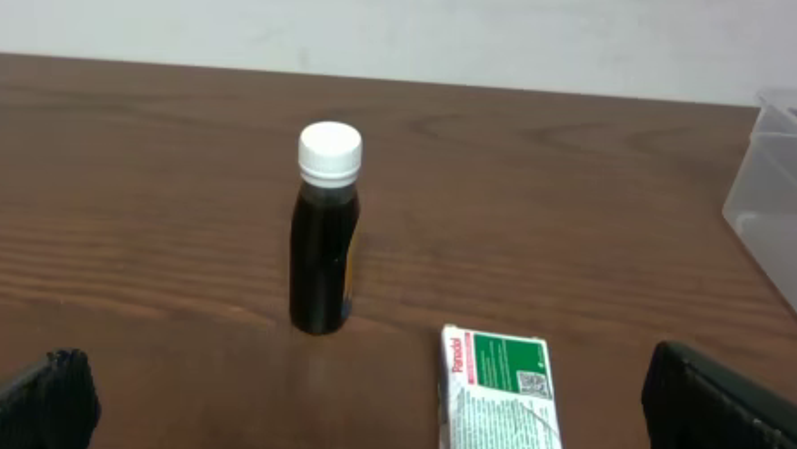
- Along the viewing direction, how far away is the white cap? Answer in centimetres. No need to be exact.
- ~27 cm
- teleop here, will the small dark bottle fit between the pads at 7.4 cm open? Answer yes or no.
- yes
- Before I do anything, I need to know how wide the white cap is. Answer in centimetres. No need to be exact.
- ~3 cm
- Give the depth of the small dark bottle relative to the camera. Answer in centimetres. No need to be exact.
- ~28 cm
